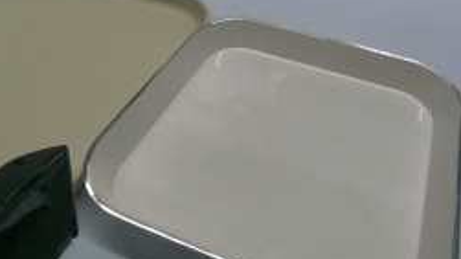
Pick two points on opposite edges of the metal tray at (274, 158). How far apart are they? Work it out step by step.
Real span ≈ 16.1 cm
Edges: (111, 125), (459, 212)
Span in pixels = √((459 − 111)² + (212 − 125)²) = 359 px
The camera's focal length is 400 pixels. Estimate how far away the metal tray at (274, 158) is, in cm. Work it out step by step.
Distance from the camera = focal length × real span / span in pixels = 400 × 16.1 / 359 = 17.9 cm
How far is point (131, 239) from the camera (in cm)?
16.9
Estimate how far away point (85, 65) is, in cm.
23.9
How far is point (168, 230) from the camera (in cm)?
17.0
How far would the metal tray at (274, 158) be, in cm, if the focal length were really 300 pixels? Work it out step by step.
Distance from the camera = focal length × real span / span in pixels = 300 × 16.1 / 359 = 13.5 cm
